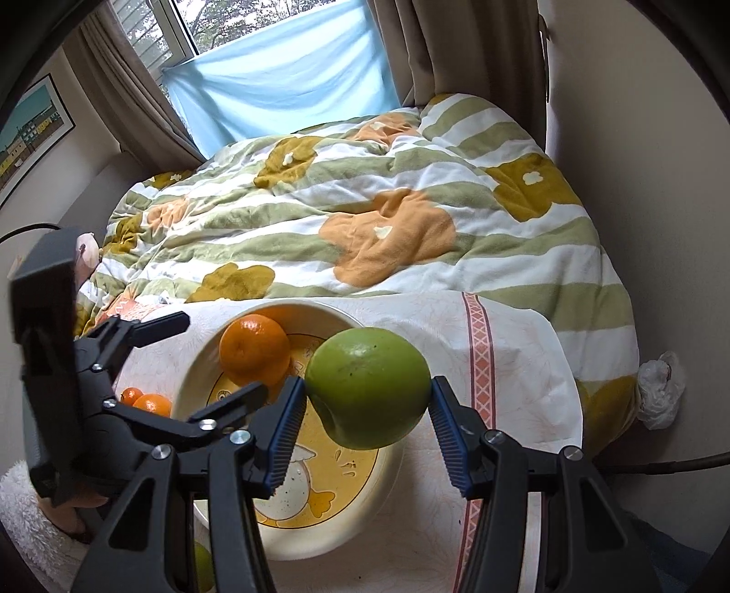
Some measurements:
closer to viewer the bowl at [195, 364] vs the striped flowered quilt at [365, 214]	the bowl
closer to viewer the surface at [456, 316] vs the light blue sheet at [283, 81]	the surface at [456, 316]
closer to viewer the surface at [353, 108] vs the green apple at [368, 387]	the green apple at [368, 387]
closer to viewer the surface at [426, 192] vs the white cloth at [515, 356]	the white cloth at [515, 356]
closer to viewer the surface at [351, 245] vs the surface at [397, 418]	the surface at [397, 418]
closer to viewer the surface at [334, 74] vs the surface at [493, 435]	the surface at [493, 435]
